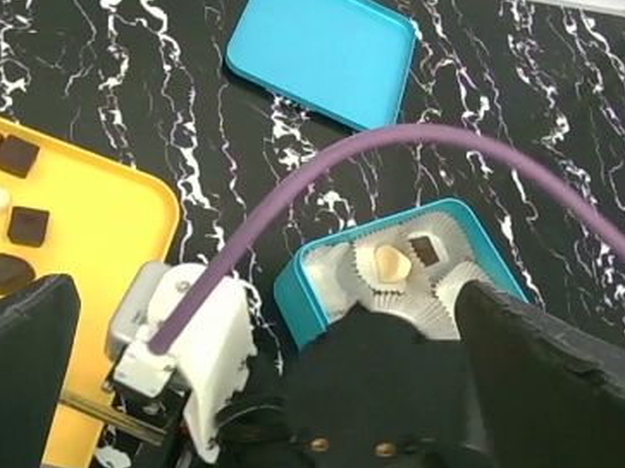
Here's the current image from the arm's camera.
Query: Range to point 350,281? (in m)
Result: 0.564 m
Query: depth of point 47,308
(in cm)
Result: 13.0 cm
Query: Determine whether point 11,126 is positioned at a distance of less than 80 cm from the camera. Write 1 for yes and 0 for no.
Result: 1
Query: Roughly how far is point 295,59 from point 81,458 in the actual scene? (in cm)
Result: 43.2 cm
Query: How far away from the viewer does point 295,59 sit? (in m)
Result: 0.685 m
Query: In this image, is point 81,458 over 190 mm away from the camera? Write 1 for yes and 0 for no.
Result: 1
